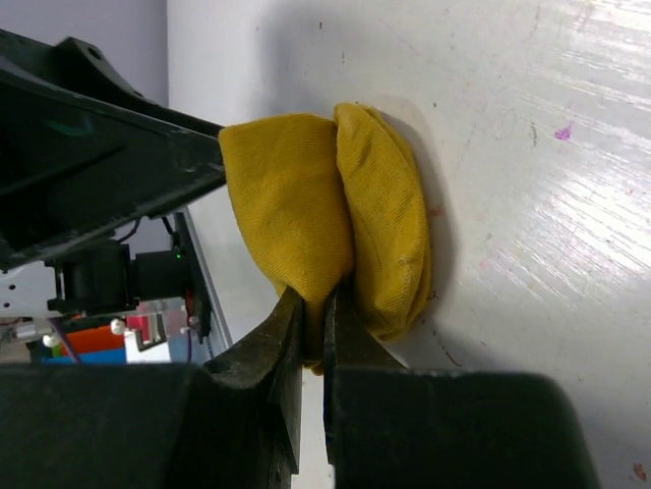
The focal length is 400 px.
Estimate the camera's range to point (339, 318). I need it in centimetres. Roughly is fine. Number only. 11
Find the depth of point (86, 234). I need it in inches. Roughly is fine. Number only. 6
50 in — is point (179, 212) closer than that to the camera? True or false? True
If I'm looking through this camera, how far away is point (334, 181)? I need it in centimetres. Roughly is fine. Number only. 14
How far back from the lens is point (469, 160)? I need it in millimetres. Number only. 104
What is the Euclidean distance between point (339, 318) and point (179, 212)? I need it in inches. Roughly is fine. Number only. 20
